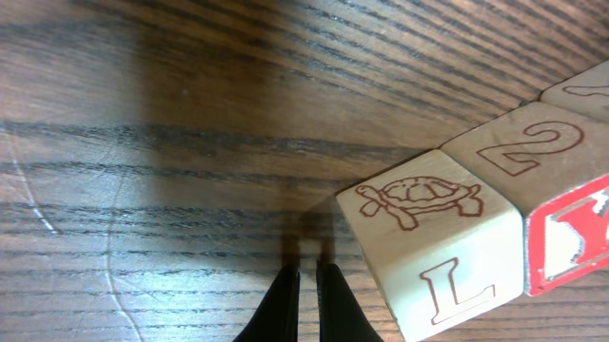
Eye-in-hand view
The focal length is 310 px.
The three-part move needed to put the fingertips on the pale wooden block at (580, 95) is seven centimetres right, six centimetres up and one centimetre forward.
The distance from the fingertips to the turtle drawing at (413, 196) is four centimetres.
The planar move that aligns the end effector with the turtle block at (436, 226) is three centimetres right and three centimetres up.
